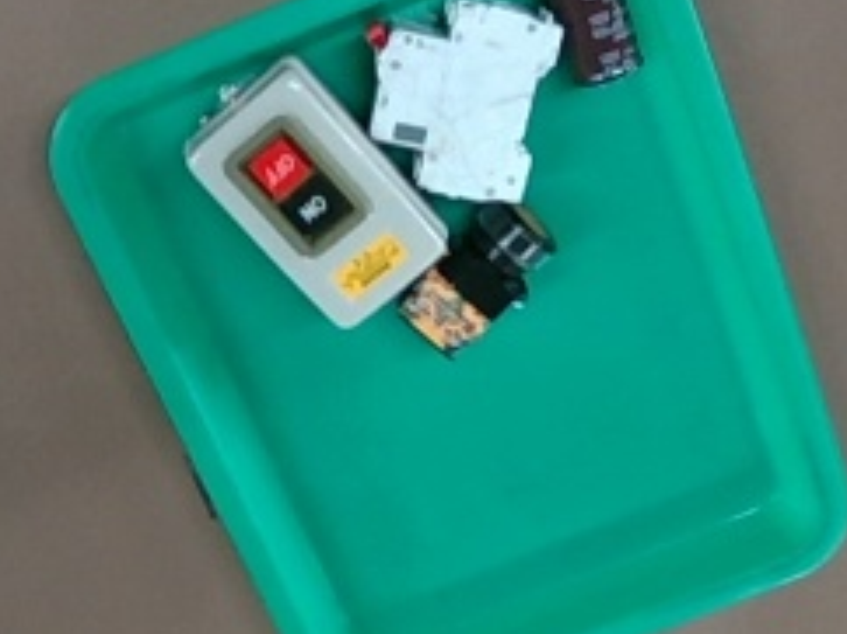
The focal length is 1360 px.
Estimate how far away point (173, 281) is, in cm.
57.9
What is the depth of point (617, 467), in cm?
63.2
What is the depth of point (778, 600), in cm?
66.4
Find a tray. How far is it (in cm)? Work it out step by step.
Location: (474, 523)
Endpoints: (179, 430), (759, 202)
Apparent span = sqrt((759 - 179)**2 + (430 - 202)**2) = 623 px
True span ~ 26.3 cm
Depth = focal length * true span / apparent span = 1360 * 26.3 / 623 = 57.4 cm
